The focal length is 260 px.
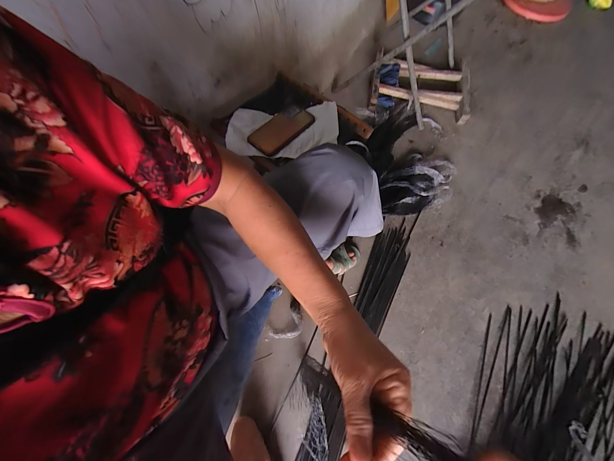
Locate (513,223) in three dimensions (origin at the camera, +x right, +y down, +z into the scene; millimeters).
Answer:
(670, -23, 845)

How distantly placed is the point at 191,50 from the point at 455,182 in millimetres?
844

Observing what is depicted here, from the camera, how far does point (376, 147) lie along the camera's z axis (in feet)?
3.03

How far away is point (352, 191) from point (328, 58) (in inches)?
36.48

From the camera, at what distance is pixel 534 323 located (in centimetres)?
73.0

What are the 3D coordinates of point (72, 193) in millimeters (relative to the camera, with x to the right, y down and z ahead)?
(-161, -26, 179)

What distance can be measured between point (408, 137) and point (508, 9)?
0.94 m

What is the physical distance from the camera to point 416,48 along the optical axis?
1.18 metres

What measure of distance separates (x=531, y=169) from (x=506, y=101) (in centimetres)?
31.0

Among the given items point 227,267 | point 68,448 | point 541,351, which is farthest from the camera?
point 541,351

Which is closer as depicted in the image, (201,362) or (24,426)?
(24,426)

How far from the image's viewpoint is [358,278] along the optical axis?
764mm

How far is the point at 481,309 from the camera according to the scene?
74.2 centimetres

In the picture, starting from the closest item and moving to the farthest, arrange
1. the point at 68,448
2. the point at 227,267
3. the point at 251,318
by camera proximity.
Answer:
1. the point at 68,448
2. the point at 227,267
3. the point at 251,318

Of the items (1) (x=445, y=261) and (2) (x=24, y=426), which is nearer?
(2) (x=24, y=426)

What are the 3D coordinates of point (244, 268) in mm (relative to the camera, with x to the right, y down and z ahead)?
(-102, 62, 425)

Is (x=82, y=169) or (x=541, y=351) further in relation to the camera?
(x=541, y=351)

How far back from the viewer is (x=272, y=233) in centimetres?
29.6

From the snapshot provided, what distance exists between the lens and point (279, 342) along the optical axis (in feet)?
2.29

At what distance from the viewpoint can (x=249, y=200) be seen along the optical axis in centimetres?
30.5

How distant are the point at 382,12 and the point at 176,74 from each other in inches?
44.56

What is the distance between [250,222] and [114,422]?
208mm

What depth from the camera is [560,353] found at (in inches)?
27.49
